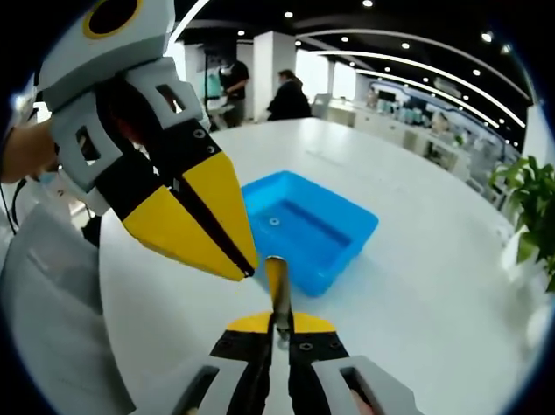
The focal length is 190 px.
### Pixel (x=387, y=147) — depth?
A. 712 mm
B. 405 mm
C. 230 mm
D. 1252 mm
A

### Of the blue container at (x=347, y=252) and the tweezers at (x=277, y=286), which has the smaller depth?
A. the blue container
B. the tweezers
B

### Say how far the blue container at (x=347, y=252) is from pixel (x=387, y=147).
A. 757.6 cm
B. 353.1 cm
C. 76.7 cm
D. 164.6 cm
C

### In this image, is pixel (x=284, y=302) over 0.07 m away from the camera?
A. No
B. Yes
B

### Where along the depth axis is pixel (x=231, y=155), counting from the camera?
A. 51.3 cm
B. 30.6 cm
A

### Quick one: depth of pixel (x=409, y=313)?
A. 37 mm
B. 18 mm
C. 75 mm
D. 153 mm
D

